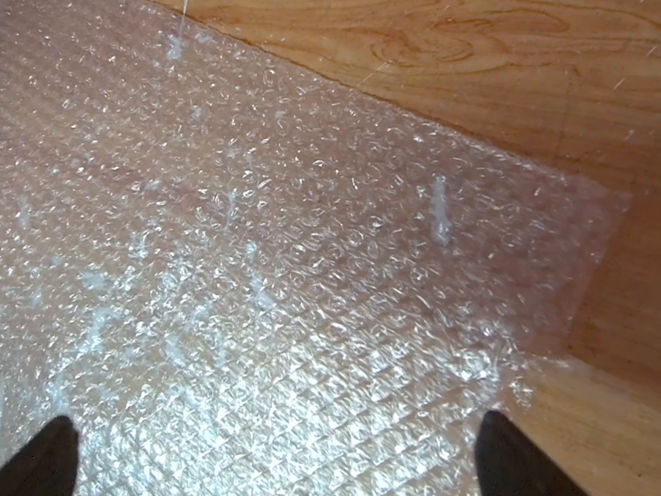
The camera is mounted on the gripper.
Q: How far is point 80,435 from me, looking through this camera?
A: Approx. 0.244 meters.
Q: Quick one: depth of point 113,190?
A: Approx. 0.253 meters.
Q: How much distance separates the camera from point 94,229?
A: Approx. 0.254 meters.
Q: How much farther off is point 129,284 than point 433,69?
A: Approx. 0.036 meters.
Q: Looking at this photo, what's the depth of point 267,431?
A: Approx. 0.216 meters.
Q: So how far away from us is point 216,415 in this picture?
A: Approx. 0.224 meters.
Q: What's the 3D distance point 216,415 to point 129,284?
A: Approx. 0.081 meters.
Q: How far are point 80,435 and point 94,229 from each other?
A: Approx. 0.103 meters.
